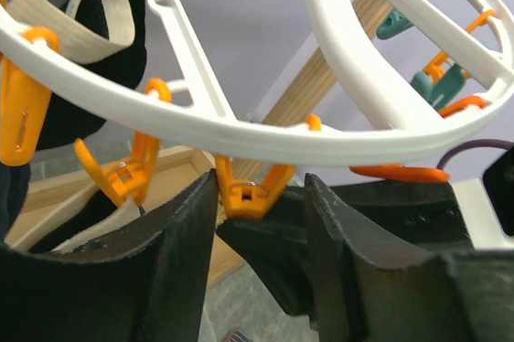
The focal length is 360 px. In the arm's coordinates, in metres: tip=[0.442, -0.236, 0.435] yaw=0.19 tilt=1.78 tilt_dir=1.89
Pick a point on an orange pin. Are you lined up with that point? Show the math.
Orange pin: pixel (249, 201)
Spot straight below the gripper: (244, 199)
Offset right in the picture: about 0.002 m
Offset up in the picture: about 0.001 m
Picture right, in the arm's axes = (cos(yaw), sin(yaw)) = (cos(0.19), sin(0.19)) = (0.982, 0.189)
Picture up, in the arm's axes = (-sin(yaw), cos(yaw)) = (-0.189, 0.982)
Move = offset right * picture right + offset up * picture up = 0.002 * (0.982, 0.189) + 0.001 * (-0.189, 0.982) = (0.002, 0.001) m
New position = tip + move = (0.442, -0.236) + (0.002, 0.001) = (0.444, -0.235) m
Distance to move = sqrt(0.002^2 + 0.001^2) = 0.002 m
Lined up (within 0.02 m)? 0.002 < 0.02, so yes
